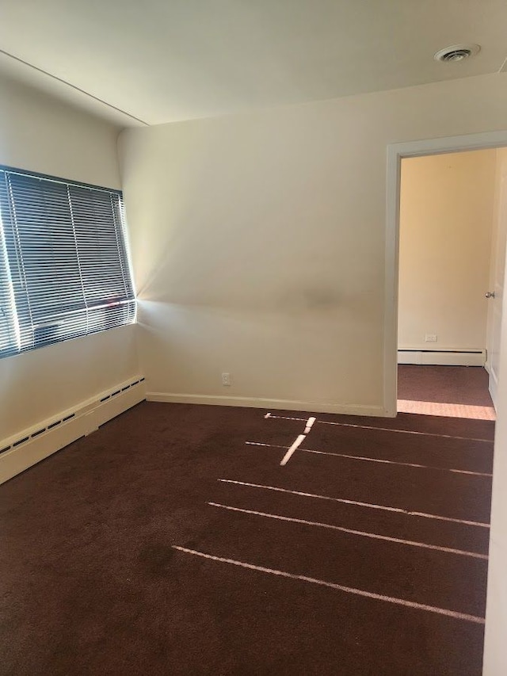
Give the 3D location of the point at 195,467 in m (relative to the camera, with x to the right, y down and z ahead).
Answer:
(-0.39, 0.86, 2.78)

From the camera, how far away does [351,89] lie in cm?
293

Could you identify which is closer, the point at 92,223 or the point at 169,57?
the point at 169,57

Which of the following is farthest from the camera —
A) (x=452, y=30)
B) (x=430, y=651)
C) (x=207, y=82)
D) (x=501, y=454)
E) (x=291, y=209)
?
(x=291, y=209)

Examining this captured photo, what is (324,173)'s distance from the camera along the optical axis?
3242 mm

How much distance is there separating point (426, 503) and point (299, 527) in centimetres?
72

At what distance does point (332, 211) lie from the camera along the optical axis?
3.28 meters

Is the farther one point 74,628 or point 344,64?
point 344,64

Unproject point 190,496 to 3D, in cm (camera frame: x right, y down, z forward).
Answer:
(-37, 93, 246)

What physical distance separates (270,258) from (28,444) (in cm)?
229

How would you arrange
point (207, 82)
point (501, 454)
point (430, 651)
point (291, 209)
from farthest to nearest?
point (291, 209)
point (207, 82)
point (430, 651)
point (501, 454)

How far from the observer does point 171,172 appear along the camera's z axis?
366cm

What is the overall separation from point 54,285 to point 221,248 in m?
1.37

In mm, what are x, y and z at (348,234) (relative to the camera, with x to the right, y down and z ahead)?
(741, -806, 3277)

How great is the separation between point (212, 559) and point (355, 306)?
2.17 metres

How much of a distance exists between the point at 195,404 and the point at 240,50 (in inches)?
112

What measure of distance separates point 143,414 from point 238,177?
7.30ft

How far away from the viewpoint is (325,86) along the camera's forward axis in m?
2.87

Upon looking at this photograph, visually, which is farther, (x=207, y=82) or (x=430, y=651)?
(x=207, y=82)

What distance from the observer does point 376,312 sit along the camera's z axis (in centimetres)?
332

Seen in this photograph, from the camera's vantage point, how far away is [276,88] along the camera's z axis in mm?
2863

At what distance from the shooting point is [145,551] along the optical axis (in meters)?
2.02

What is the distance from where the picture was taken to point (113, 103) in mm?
3057
